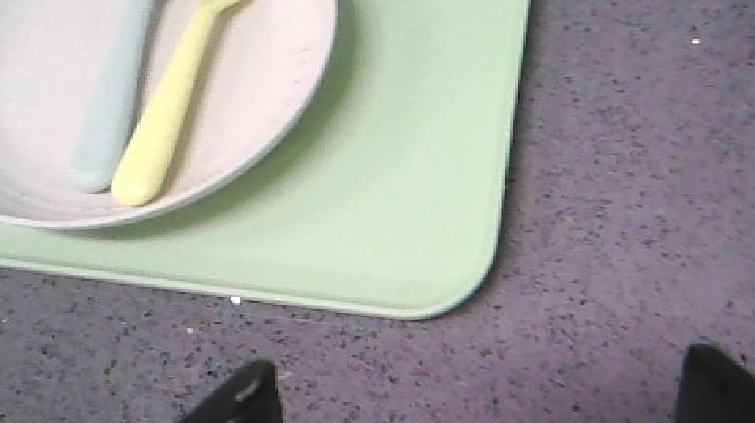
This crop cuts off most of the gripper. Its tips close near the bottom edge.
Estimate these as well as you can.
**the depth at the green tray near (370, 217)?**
329 mm

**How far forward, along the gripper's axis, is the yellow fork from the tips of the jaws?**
214 mm

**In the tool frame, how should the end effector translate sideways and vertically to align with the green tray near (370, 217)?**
left: 49 mm, then down: 51 mm

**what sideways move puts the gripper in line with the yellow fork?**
left: 143 mm

